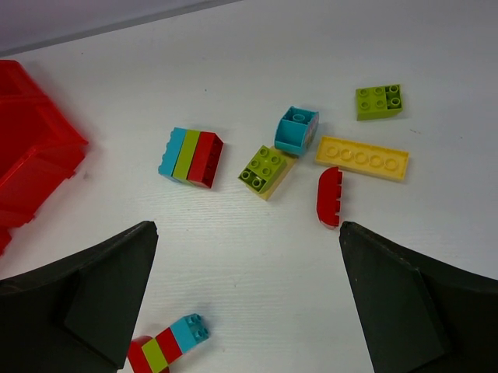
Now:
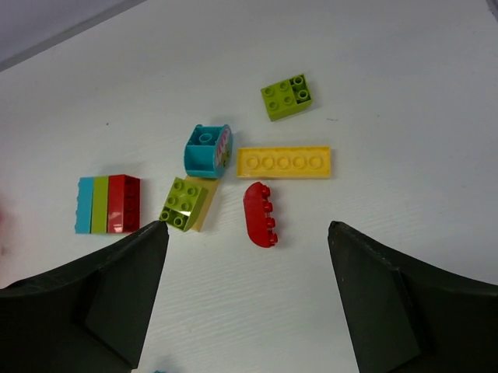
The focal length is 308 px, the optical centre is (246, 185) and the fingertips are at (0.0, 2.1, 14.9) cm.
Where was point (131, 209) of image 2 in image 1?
[210, 165]
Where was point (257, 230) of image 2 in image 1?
[326, 208]
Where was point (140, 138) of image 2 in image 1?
[233, 108]
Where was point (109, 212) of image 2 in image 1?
[193, 162]
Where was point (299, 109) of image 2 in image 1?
[387, 114]
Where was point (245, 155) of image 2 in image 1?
[327, 144]
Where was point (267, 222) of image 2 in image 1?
[336, 206]
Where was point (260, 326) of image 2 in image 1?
[302, 298]
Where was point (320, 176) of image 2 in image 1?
[394, 178]
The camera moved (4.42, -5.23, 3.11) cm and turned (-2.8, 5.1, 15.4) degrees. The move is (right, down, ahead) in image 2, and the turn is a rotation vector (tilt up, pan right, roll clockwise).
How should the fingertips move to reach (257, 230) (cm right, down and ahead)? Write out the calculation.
Match in image 1: (326, 208)
Lens distortion: small
With the camera's turn undone = (326, 208) rotated by (2.8, -5.1, -15.4) degrees = (299, 175)
Shift in y = 175 - 230 = -55 px
Pixels from centre = 175 - 185 = -10 px
Depth = (focal length * move down - pixels from centre * move ahead) / shift = (308 * (-5.23) - (-10) * 3.11) / (-55) = (-1610.84 - (-31.1)) / (-55) = -1579.74 / (-55) = 28.7 cm
Right of the camera = (x - centre x) * depth / focal length = (257 - 246) * 28.7 / 308 = 1.0 cm
Down from the camera = (y - centre y) * depth / focal length = (230 - 185) * 28.7 / 308 = 4.2 cm
From the fingertips = (right, down, depth) - fingertips = (1.0, 4.2, 28.7) - (0.0, 2.1, 14.9) = (1.0, 2.1, 13.8) cm
Between the fingers? no
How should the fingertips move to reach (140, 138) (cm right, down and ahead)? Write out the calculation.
Match in image 1: (233, 108)
Lens distortion: small
With the camera's turn undone = (233, 108) rotated by (2.8, -5.1, -15.4) degrees = (183, 101)
Shift in x = 183 - 140 = 43 px
Pixels from centre = 183 - 246 = -63 px
Depth = (focal length * move right - pixels from centre * move ahead) / shift = (308 * 4.42 - (-63) * 3.11) / 43 = (1361.36 - (-195.93)) / 43 = 1557.29 / 43 = 36.2 cm
Right of the camera = (x - centre x) * depth / focal length = (140 - 246) * 36.2 / 308 = -12.5 cm
Down from the camera = (y - centre y) * depth / focal length = (138 - 185) * 36.2 / 308 = -5.5 cm
From the fingertips = (right, down, depth) - fingertips = (-12.5, -5.5, 36.2) - (0.0, 2.1, 14.9) = (-12.5, -7.6, 21.3) cm
Between the fingers? no
